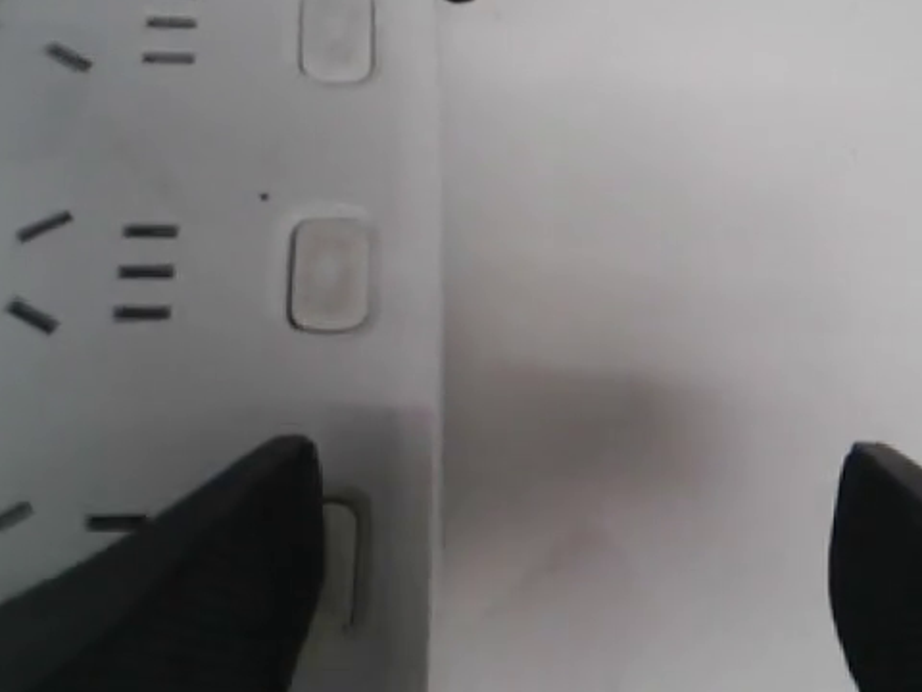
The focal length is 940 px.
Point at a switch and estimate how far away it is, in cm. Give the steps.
Position in the image: (327, 298)
Endpoints: (329, 218), (329, 331)
Span in pixels = 331 - 218 = 113 px
Real span: about 1.7 cm
Distance from the camera = focal length * real span / span in pixels = 940 * 1.7 / 113 = 14.1 cm
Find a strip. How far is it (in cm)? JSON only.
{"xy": [62, 218], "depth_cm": 13.3}
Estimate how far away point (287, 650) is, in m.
0.11
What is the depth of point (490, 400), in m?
0.16
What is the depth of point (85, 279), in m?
0.13
